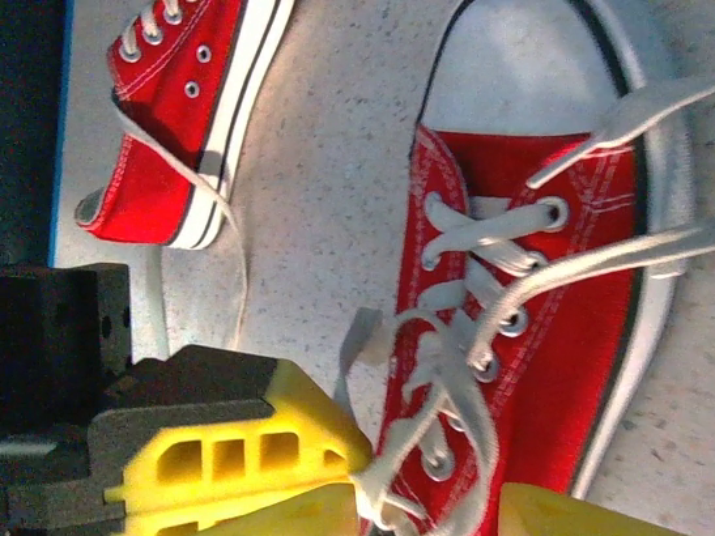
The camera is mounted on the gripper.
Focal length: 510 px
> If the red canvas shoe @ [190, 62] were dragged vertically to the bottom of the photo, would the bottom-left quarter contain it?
yes
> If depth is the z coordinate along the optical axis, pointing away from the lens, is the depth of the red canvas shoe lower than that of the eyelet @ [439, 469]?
no
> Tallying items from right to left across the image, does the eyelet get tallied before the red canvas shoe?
yes
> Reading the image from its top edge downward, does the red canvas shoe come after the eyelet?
no
